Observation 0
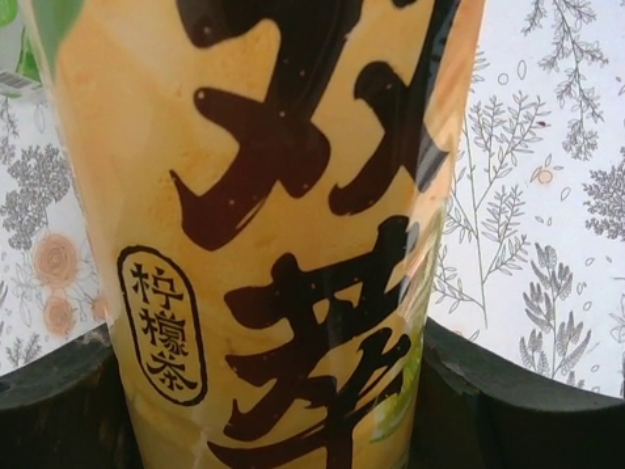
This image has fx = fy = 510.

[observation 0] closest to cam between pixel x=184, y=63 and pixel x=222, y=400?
pixel x=184, y=63
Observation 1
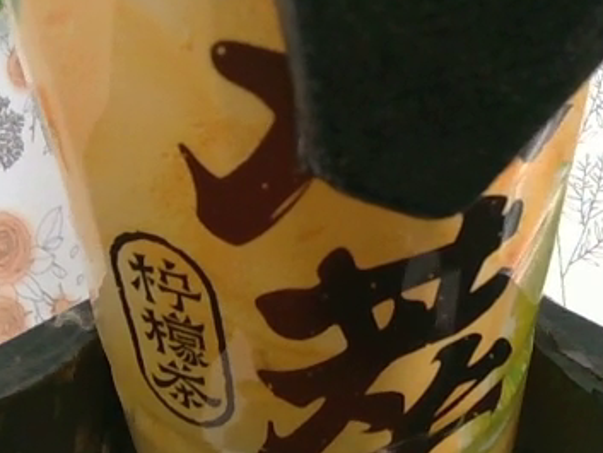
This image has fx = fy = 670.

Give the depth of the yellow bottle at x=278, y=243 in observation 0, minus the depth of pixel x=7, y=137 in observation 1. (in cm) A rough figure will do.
-33
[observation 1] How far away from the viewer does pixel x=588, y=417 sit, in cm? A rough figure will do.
7
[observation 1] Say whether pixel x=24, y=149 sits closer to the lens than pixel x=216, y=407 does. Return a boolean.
False
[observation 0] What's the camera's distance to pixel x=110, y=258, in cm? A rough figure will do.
6
